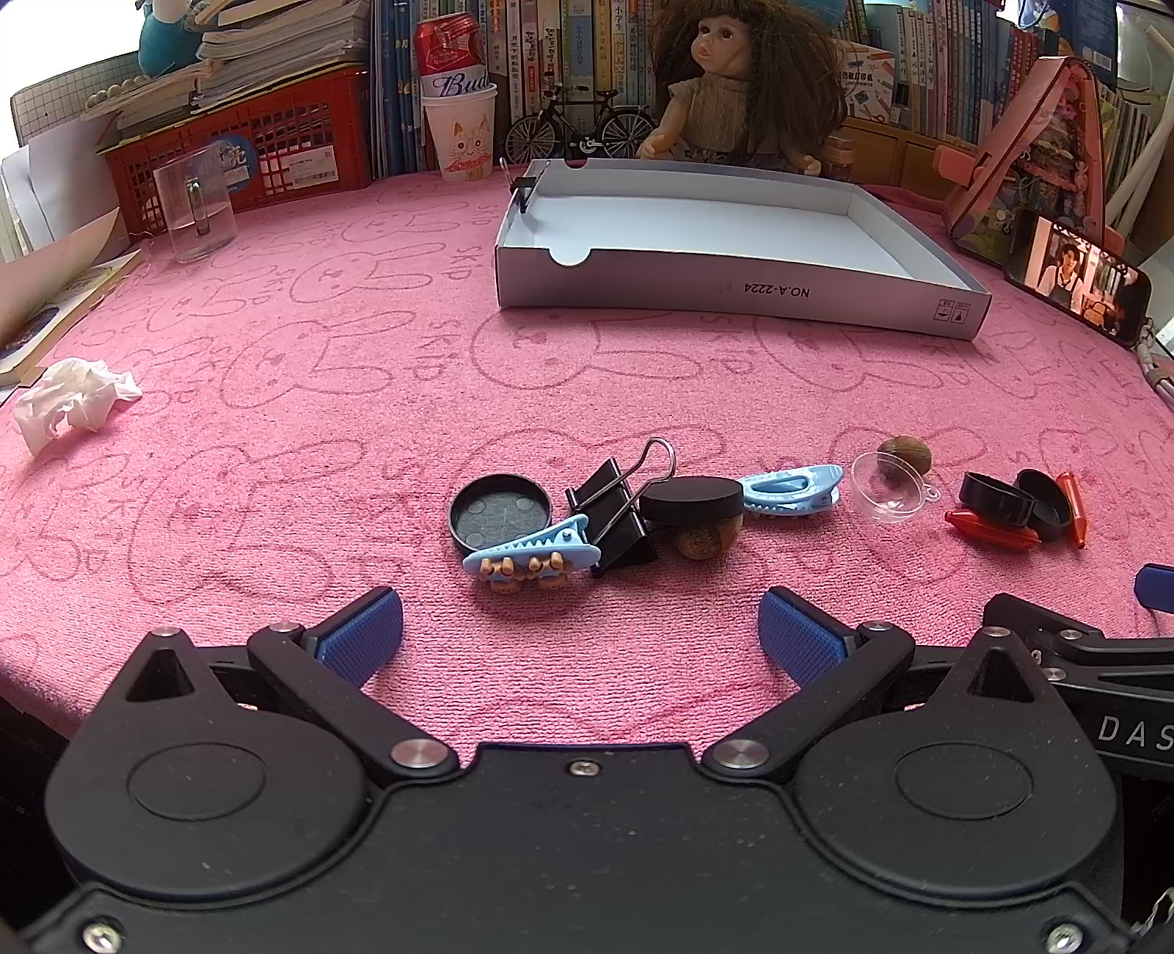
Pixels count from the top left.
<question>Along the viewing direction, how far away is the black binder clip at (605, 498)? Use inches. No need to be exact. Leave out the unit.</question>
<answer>7</answer>
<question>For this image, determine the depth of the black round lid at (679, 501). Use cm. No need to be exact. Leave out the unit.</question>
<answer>16</answer>
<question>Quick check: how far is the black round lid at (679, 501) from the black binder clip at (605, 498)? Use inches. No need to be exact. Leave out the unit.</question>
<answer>1</answer>
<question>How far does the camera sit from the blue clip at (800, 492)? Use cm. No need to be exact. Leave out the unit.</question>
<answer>17</answer>
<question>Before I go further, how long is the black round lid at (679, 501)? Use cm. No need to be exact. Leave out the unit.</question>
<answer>3</answer>
